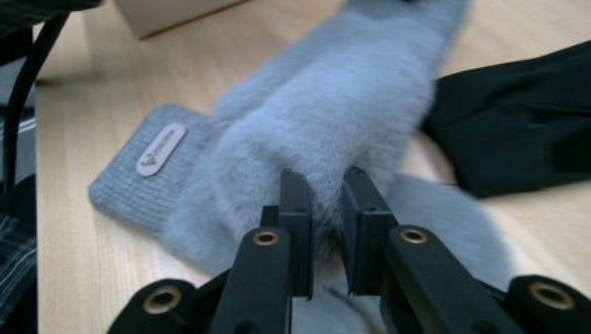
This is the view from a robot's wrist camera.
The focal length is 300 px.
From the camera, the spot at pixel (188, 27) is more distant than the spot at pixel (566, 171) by 12.6 centimetres.
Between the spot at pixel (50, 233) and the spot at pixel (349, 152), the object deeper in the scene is the spot at pixel (50, 233).
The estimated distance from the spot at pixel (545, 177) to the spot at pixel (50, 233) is 30.4 centimetres.
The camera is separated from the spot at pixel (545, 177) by 17.3 centimetres.
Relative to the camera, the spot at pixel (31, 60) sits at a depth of 24.7 centimetres.
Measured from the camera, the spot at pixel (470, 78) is 21.5 centimetres away.
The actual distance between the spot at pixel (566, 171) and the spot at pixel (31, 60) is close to 39.1 centimetres.
